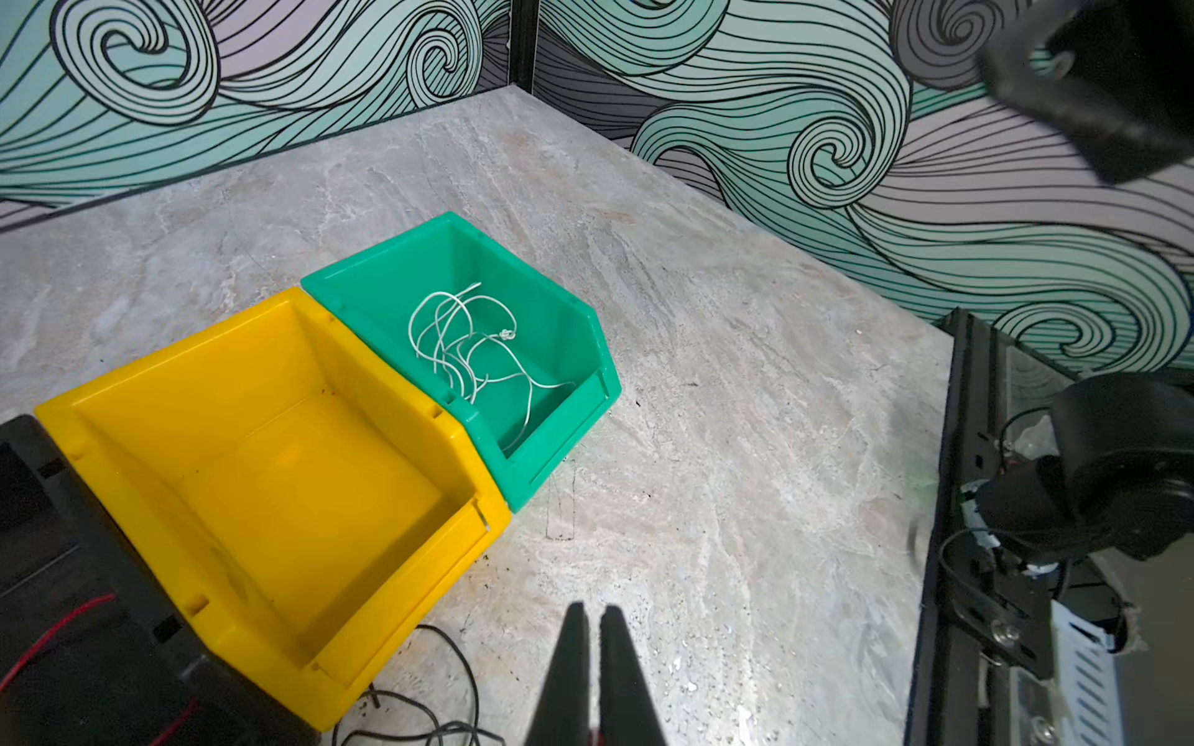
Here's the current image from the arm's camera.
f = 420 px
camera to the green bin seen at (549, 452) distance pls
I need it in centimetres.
27.0 cm

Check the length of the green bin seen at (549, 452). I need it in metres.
0.183 m

